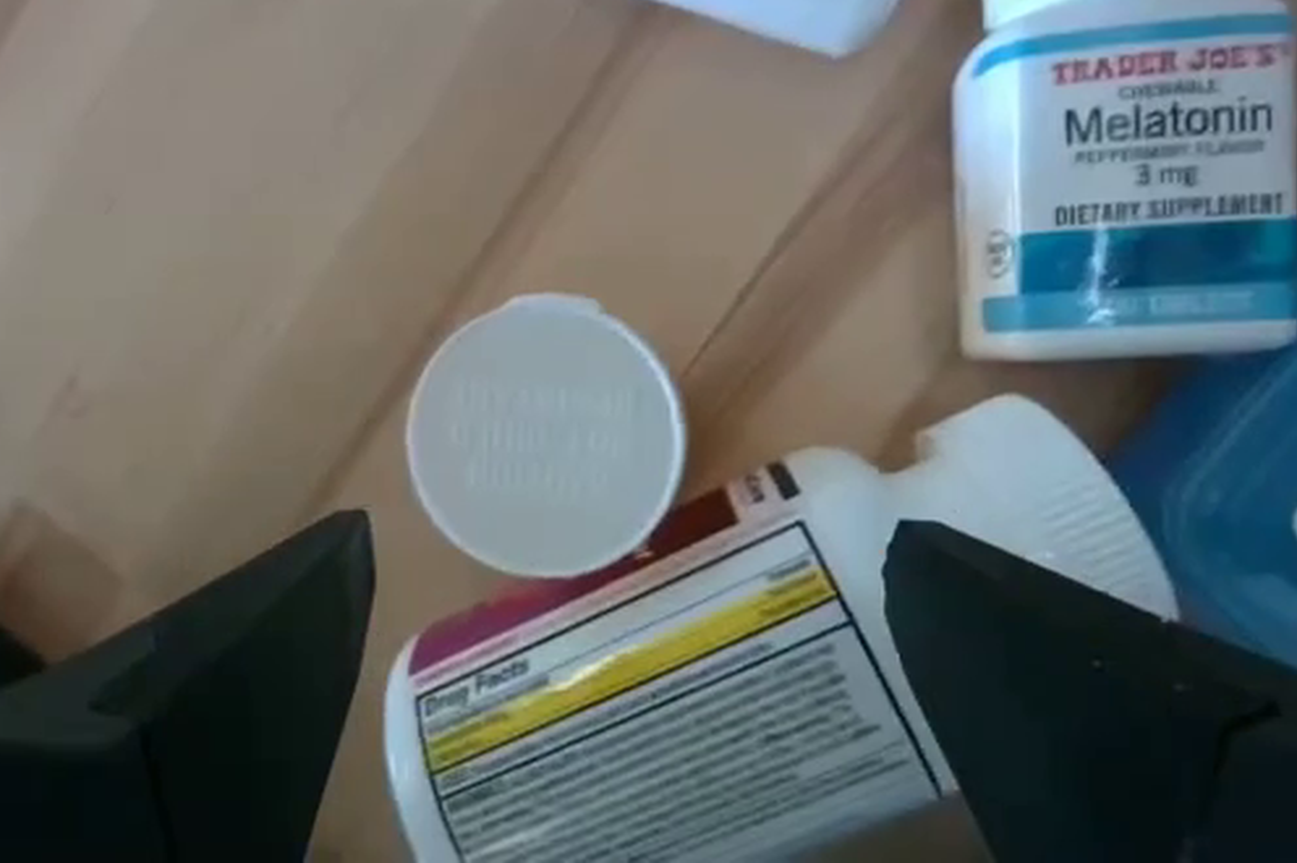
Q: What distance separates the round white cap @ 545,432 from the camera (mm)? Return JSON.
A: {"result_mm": 137}
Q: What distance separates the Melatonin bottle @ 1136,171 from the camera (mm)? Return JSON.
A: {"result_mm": 143}
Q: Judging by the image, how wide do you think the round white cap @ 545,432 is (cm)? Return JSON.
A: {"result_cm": 4.5}
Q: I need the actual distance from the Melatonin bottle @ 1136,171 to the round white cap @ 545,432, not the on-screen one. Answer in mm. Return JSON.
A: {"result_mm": 111}
